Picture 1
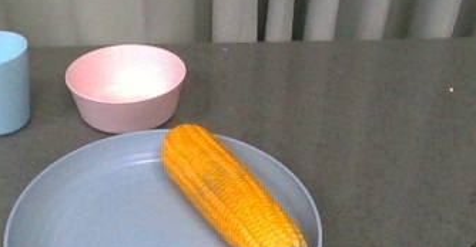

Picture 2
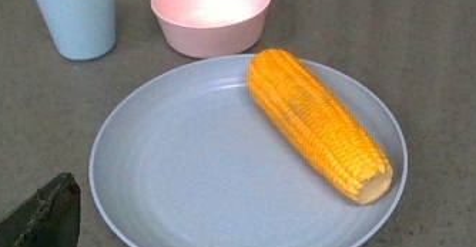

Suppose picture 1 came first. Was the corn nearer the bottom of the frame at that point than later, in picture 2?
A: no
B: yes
B

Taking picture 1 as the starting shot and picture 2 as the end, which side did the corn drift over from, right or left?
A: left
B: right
A

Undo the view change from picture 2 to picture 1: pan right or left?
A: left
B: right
A

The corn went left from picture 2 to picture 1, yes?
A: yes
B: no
A

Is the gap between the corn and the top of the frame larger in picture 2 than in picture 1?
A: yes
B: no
B

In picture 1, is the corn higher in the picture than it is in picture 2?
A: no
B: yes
A

